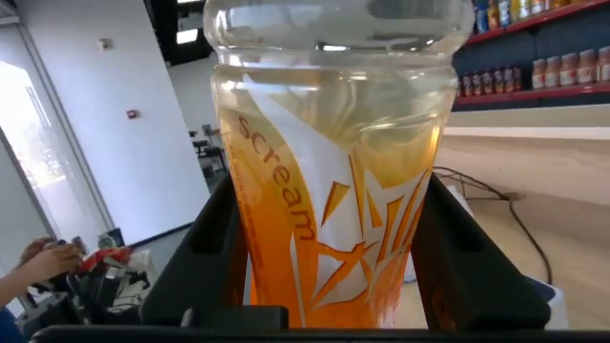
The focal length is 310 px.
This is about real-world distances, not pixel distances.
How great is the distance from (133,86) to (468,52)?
3.356 metres

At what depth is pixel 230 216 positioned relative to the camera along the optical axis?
9.4cm

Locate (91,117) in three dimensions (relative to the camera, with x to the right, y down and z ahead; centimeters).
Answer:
(-229.6, -57.6, 341.0)

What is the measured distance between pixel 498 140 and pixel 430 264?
0.730 metres

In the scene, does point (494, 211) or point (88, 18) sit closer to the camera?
point (494, 211)

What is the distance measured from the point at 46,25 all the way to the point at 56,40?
6.34 inches

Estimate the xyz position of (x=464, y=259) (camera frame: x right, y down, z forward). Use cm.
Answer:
(4.0, 2.2, 7.6)

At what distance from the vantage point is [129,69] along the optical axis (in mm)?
3476

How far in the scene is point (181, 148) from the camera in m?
3.751

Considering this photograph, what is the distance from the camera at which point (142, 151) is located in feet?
11.934

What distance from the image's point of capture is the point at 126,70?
3.472 m

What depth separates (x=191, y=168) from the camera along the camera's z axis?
3.827 m

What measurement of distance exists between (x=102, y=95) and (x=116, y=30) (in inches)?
28.65

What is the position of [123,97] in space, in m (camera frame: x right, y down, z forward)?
(-1.993, -0.811, 3.482)

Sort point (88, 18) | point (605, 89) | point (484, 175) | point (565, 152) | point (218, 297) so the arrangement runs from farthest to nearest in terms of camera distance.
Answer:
1. point (88, 18)
2. point (605, 89)
3. point (484, 175)
4. point (565, 152)
5. point (218, 297)

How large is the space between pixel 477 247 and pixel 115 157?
4.054 meters

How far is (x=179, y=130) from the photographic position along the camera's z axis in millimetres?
3702

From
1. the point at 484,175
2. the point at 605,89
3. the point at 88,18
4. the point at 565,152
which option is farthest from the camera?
the point at 88,18

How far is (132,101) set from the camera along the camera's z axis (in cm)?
351.3

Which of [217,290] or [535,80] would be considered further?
[535,80]

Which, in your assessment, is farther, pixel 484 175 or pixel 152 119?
pixel 152 119

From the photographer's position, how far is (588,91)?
1.677 metres

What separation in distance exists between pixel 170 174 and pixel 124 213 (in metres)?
0.668
